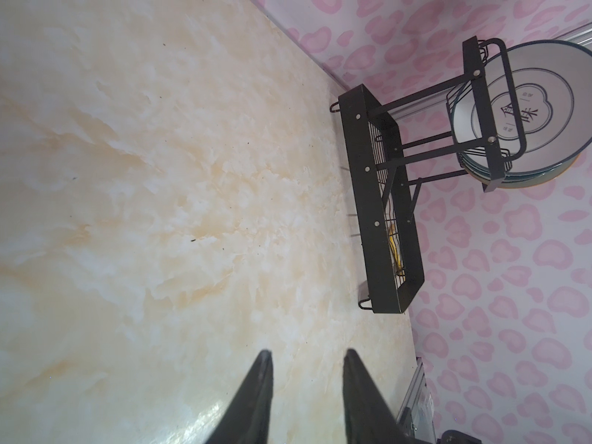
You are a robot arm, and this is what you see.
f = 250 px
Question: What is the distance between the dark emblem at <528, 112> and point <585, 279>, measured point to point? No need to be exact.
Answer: 459 millimetres.

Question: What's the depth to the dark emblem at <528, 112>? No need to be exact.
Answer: 391 millimetres.

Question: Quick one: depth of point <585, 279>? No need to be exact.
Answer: 561 millimetres.

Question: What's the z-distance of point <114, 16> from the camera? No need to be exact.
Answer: 202 millimetres.

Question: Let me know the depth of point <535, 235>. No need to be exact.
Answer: 611 millimetres.

